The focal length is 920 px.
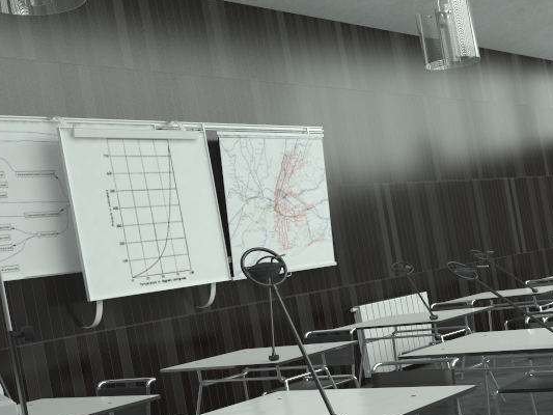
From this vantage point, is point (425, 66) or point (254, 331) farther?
point (254, 331)

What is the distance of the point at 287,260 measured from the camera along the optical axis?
730cm

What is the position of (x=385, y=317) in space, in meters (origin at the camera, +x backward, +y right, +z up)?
(-6.56, 0.78, -0.80)

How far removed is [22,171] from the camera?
5.79 metres

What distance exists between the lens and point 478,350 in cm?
384

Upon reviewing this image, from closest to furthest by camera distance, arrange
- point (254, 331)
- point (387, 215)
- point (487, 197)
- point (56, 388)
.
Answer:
point (56, 388)
point (254, 331)
point (387, 215)
point (487, 197)

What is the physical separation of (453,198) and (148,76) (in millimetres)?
3886

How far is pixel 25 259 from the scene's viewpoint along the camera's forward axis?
18.7ft

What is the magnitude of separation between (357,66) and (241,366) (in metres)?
4.46

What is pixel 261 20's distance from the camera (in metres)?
7.74

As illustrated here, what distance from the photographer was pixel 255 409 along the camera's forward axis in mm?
3167

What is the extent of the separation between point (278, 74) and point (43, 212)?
2651mm

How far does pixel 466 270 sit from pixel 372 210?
4.49 m

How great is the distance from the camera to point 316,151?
767 cm

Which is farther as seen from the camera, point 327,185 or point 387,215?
point 387,215

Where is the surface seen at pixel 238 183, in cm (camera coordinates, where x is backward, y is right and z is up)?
(-697, -28, 18)

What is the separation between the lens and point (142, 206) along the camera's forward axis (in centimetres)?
616

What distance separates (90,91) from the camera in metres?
6.33

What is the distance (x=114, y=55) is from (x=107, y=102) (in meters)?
0.36

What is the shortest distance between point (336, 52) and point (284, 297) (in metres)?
2.42

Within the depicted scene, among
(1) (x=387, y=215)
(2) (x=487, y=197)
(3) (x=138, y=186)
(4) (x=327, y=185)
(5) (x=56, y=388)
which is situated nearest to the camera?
(5) (x=56, y=388)

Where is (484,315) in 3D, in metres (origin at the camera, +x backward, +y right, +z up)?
(-9.43, 2.17, -1.13)

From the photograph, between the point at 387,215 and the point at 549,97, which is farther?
the point at 549,97
